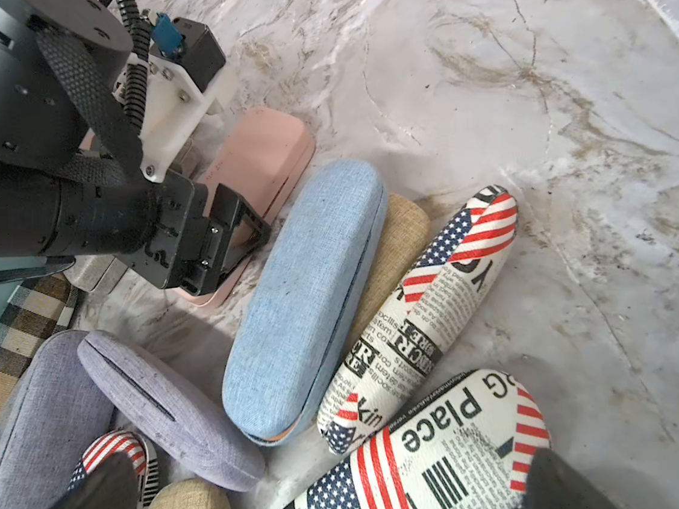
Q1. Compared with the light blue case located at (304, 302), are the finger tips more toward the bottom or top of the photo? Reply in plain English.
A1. The finger tips are closer to the bottom edge than the light blue case located at (304, 302).

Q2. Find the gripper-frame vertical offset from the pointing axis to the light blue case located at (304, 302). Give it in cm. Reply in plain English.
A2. The TCP, moving up or down in gripper coordinates to center on the light blue case located at (304, 302), needs to go 3.5 cm down.

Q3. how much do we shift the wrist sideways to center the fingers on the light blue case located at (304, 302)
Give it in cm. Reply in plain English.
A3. 1.5 cm to the left.

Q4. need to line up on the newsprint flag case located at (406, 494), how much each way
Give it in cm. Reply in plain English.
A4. You'd go 3.6 cm to the right and 10.0 cm down.

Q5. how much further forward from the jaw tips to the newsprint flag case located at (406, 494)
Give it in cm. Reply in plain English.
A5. Roughly 6.1 cm.

